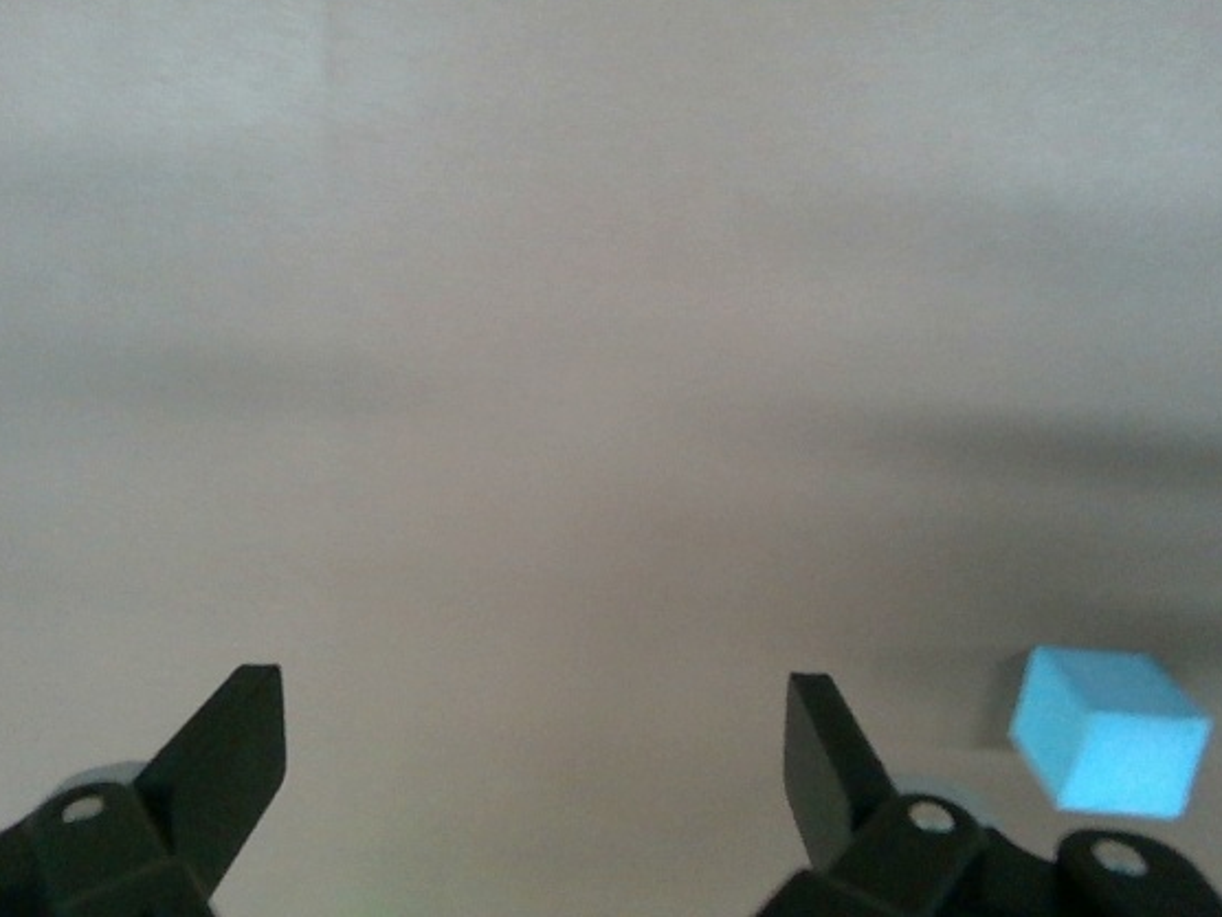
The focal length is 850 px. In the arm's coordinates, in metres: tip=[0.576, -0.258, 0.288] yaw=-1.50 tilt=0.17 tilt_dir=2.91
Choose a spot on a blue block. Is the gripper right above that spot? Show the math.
Blue block: at (1113, 739)
Where the gripper would land: (597, 379)
Error right in the image ≈ 0.259 m
Error up in the image ≈ -0.176 m
Image right, in the arm's axes = (cos(yaw), sin(yaw)) = (cos(-1.50), sin(-1.50)) = (0.071, -0.997)
Image up, in the arm's axes = (-sin(yaw), cos(yaw)) = (0.997, 0.071)
Move = error right * image right + error up * image up = 0.259 * (0.071, -0.997) + (-0.176) * (0.997, 0.071) = (-0.157, -0.271) m
Goal = tip + move = (0.576, -0.258) + (-0.157, -0.271) = (0.419, -0.529) m
Distance to move = sqrt((-0.157)^2 + (-0.271)^2) = 0.313 m
Lined up (within 0.02 m)? 0.313 >= 0.02, so no
